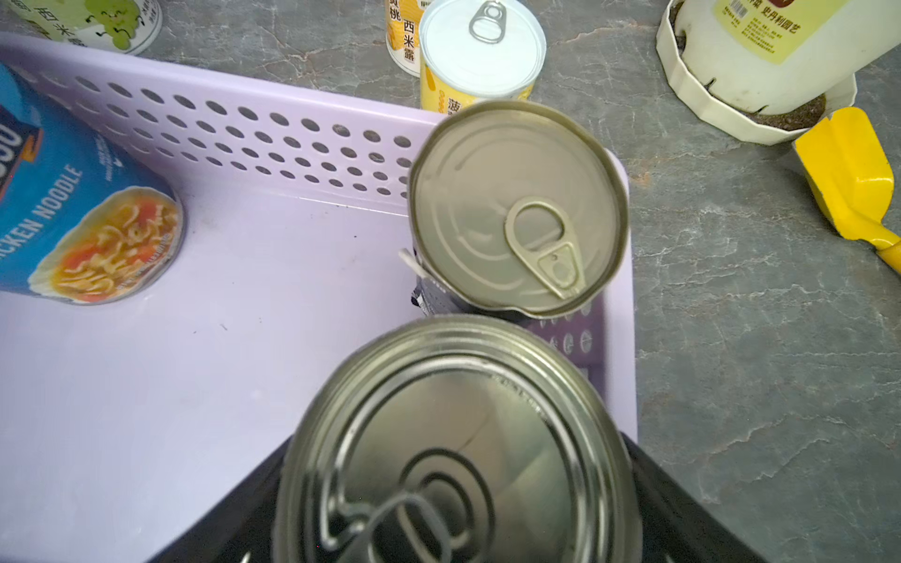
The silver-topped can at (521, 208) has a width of 7.2 cm.
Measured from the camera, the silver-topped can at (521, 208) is 10.2 cm away.
